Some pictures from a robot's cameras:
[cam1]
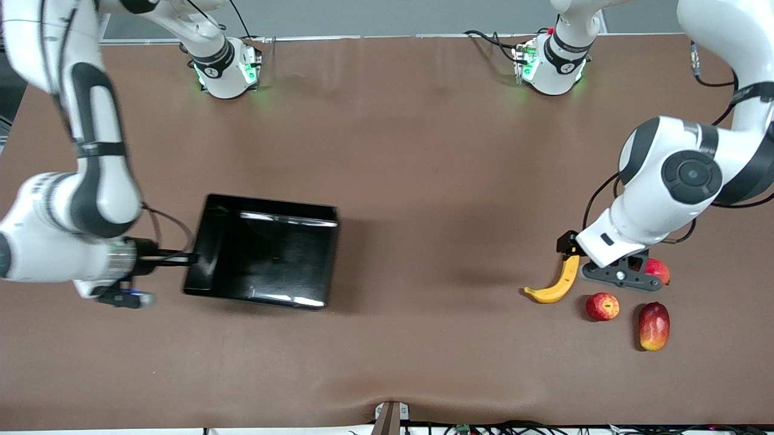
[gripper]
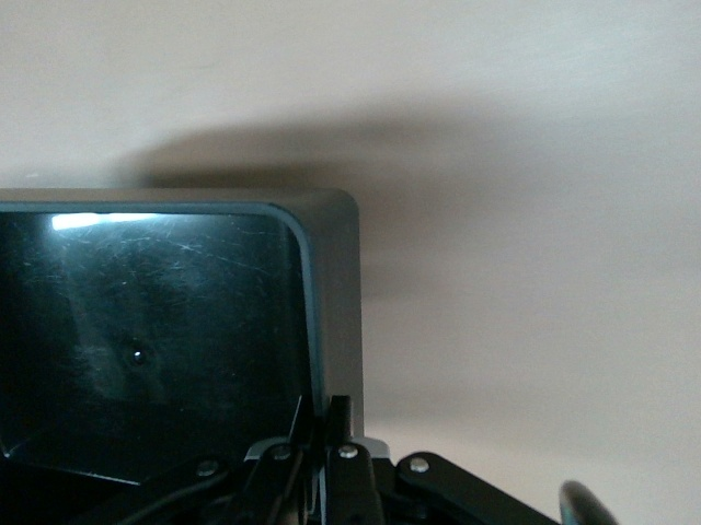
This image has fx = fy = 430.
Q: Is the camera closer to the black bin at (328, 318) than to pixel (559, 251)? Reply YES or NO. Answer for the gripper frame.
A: YES
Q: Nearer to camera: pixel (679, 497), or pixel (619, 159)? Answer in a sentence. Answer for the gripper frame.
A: Of pixel (679, 497) and pixel (619, 159), the lower depth value goes to pixel (619, 159).
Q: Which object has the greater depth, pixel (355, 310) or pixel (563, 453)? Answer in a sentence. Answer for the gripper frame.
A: Depth comparison of pixel (355, 310) and pixel (563, 453): the farther is pixel (563, 453).
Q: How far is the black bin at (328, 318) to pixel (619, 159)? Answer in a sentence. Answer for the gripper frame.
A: The black bin at (328, 318) and pixel (619, 159) sit about 217 mm from each other.
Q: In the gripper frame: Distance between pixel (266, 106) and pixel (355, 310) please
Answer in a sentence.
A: Going straight from pixel (266, 106) to pixel (355, 310) covers 182 mm.
